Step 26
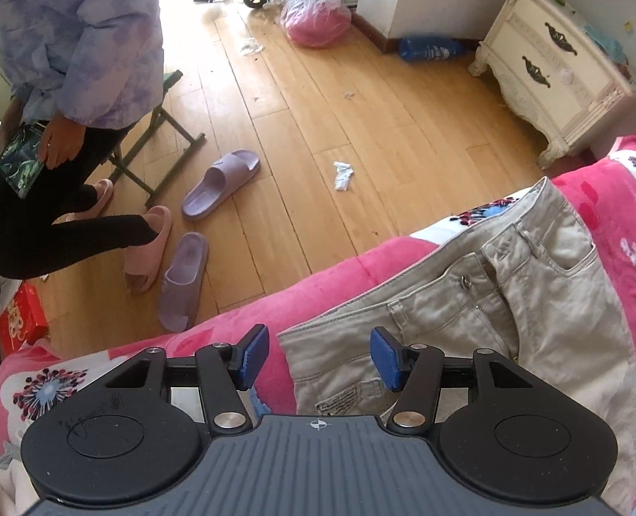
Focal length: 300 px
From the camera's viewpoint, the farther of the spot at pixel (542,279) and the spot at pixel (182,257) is the spot at pixel (182,257).
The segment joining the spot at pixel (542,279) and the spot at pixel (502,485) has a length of 29.3 centimeters.
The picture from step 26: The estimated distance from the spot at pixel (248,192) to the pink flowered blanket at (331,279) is 57.5 centimeters.
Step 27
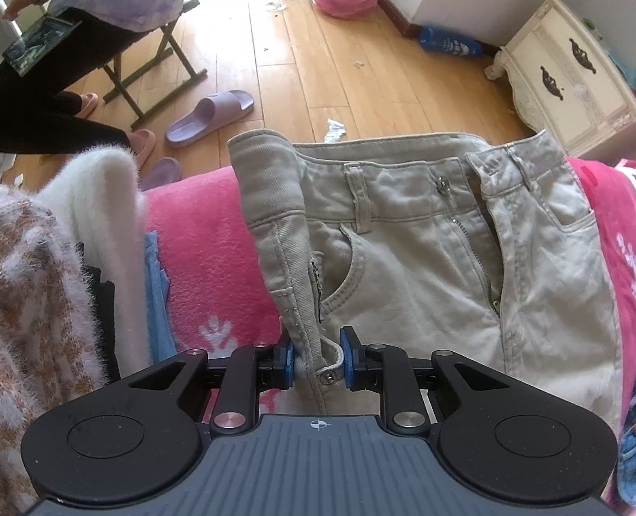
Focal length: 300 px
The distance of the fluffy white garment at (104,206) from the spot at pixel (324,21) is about 115.8 centimeters.
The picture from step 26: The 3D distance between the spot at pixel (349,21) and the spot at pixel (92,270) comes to 124.9 centimeters.
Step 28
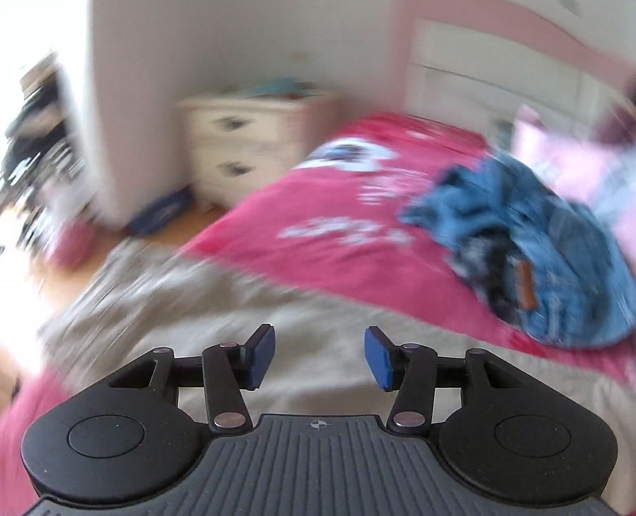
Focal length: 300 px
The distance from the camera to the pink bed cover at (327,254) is 40.5 centimeters.
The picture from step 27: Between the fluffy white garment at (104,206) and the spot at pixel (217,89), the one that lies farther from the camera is the spot at pixel (217,89).
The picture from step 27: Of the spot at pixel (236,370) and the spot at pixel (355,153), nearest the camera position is the spot at pixel (236,370).
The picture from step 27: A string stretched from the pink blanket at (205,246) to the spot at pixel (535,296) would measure 26.1 centimeters.
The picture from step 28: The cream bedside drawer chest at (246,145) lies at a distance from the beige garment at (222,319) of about 87.5 centimeters.
